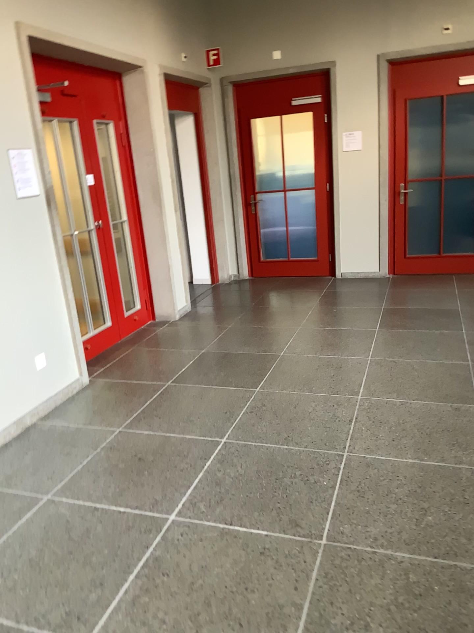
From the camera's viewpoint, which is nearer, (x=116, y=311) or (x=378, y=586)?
(x=378, y=586)

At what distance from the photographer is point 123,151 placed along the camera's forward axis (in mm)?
4934

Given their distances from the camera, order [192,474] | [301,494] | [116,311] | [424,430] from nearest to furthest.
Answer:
[301,494]
[192,474]
[424,430]
[116,311]

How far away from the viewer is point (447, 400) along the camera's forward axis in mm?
3238

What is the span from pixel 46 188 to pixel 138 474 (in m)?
2.03

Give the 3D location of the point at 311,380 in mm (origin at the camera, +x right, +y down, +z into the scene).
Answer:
(515, 465, 3697)

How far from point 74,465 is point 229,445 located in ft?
2.83

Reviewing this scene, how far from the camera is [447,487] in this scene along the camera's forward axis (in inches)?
95.7

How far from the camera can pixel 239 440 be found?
2998 millimetres

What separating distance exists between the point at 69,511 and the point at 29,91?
255 cm

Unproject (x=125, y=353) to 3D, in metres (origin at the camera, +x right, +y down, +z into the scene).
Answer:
(-0.96, 0.33, 4.52)

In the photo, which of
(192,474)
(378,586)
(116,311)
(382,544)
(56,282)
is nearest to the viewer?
(378,586)

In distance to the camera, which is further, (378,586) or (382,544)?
(382,544)

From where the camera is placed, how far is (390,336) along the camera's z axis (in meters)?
4.41

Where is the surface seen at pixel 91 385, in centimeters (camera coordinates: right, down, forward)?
(-110, 53, 394)

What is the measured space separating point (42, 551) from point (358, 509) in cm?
139

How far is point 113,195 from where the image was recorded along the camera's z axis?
4.82 m

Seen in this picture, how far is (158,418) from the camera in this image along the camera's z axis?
3350mm

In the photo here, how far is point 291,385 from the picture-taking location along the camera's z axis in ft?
12.0

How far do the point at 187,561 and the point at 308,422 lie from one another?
1.23 meters

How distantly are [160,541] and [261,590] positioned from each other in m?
0.52

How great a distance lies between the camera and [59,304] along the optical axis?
3.71 m
